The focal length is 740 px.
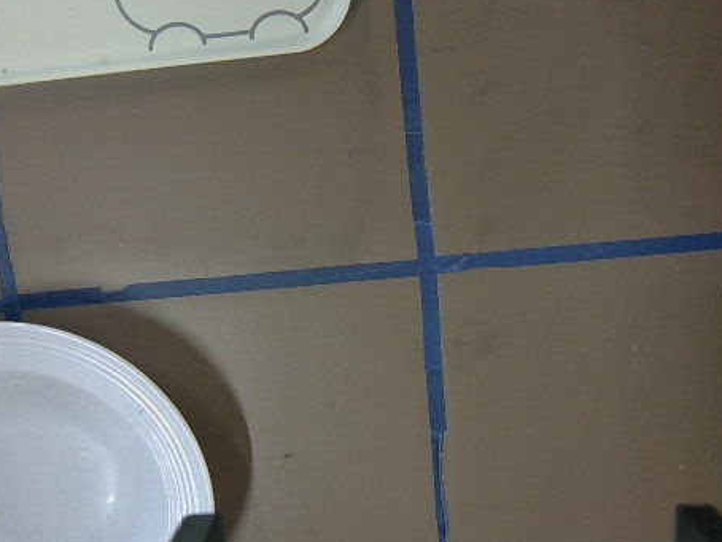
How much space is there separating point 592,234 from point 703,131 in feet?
0.27

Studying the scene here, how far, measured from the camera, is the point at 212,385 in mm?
451

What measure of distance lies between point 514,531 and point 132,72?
355mm

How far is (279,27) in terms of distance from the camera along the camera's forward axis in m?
0.40

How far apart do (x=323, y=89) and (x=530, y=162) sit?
0.12m

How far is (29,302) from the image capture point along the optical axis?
0.45 m

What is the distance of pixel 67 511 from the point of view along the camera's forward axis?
465mm

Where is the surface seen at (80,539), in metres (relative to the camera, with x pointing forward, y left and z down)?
(0.468, 0.174, 0.167)

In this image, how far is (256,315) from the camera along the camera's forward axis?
44.0 cm

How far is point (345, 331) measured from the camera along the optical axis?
439mm

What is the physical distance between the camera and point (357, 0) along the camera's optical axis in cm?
40.0

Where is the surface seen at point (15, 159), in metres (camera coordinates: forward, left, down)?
(0.429, 0.197, -0.064)

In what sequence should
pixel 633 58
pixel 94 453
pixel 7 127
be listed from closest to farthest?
pixel 633 58 → pixel 7 127 → pixel 94 453

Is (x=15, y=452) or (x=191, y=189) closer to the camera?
(x=191, y=189)

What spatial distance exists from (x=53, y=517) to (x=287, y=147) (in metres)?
0.27

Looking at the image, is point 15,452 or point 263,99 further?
point 15,452

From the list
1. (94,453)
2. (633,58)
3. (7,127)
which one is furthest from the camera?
(94,453)

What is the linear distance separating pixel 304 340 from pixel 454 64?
0.18m

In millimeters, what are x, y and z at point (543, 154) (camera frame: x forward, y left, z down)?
(411, -102, -65)

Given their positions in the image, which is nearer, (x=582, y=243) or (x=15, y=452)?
(x=582, y=243)

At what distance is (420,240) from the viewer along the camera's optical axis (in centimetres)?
42.5

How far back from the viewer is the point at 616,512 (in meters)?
0.45

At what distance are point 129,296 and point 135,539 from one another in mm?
149
